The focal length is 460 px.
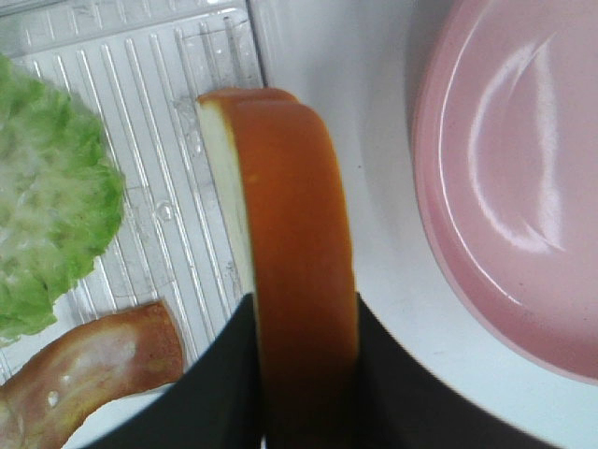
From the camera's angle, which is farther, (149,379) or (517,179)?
(149,379)

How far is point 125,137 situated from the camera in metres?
0.210

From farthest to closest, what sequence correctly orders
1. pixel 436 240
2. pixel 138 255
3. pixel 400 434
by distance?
1. pixel 138 255
2. pixel 436 240
3. pixel 400 434

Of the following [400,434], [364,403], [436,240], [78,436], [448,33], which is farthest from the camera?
[78,436]

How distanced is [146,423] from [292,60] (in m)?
0.164

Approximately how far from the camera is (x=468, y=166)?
0.199 m

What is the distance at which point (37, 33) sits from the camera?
0.200 meters

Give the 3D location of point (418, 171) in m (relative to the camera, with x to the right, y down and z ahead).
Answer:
(0.049, -0.013, 0.186)

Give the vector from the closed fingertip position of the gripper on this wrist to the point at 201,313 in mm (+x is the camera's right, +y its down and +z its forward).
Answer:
(-48, 23, 108)

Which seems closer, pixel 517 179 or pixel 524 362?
pixel 517 179

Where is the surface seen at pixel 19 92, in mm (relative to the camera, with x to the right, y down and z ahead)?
(-118, -48, 198)

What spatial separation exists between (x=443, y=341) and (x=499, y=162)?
0.092 meters

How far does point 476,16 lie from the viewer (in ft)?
0.591

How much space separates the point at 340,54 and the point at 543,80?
8.4cm

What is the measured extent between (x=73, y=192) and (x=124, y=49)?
0.220 feet

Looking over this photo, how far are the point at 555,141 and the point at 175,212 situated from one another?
6.75 inches

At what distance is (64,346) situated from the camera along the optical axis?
0.218 m

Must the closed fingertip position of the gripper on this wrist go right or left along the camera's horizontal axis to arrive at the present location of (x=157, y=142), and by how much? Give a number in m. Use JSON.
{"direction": "left", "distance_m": 0.063}

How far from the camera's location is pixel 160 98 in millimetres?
205

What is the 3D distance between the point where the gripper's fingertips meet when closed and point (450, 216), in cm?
10.8

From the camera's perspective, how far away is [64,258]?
0.208 metres

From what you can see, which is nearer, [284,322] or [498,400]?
[284,322]

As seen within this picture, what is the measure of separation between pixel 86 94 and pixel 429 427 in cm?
19.7

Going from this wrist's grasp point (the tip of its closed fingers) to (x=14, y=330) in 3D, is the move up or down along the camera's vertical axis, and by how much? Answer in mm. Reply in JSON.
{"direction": "down", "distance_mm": 19}

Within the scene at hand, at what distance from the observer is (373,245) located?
0.219 m

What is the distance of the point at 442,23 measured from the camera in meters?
0.194

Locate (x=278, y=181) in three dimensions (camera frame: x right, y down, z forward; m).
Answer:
(-0.003, -0.004, 0.083)
